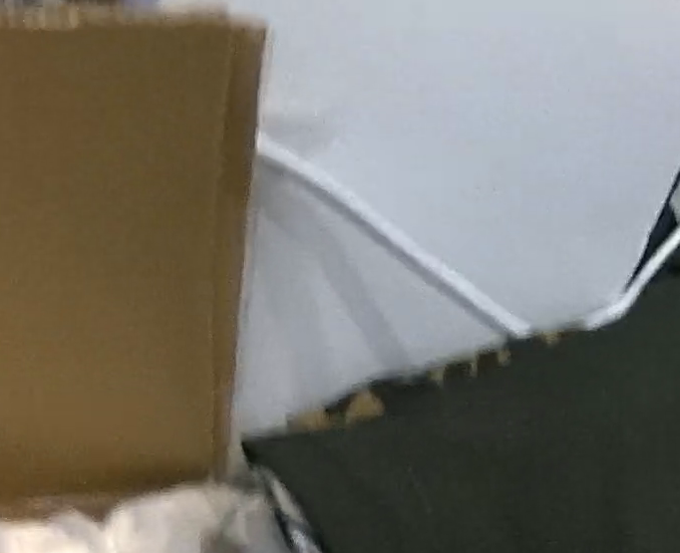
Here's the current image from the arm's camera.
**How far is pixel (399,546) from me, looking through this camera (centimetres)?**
20.2 cm

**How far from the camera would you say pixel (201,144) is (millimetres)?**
246 mm

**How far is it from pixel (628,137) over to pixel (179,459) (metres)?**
0.253 m

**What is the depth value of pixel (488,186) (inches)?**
12.6 in

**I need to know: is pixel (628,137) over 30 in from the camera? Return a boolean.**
False

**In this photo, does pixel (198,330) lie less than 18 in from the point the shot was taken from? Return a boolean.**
True

